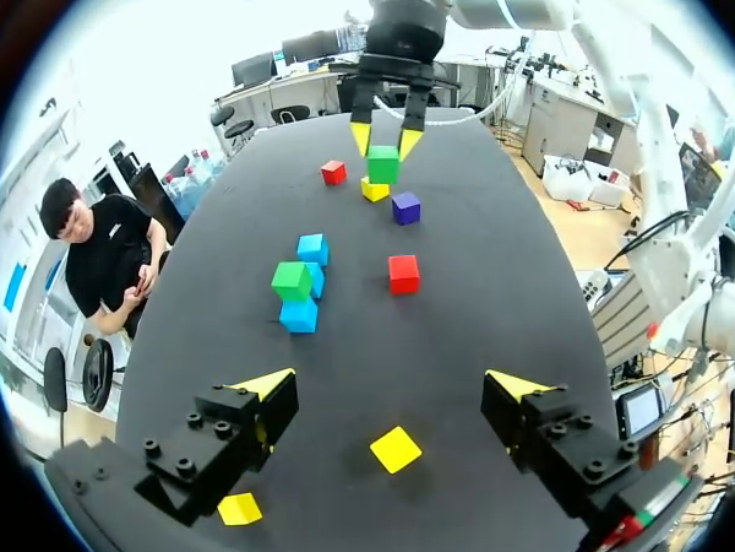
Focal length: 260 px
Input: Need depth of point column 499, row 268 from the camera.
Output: 0.288 meters.
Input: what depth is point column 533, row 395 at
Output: 0.065 meters.
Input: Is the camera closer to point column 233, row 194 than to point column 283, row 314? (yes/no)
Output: No.
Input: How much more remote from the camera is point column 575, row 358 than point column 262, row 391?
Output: 0.121 meters.
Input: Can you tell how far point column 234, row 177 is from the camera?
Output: 0.535 meters.
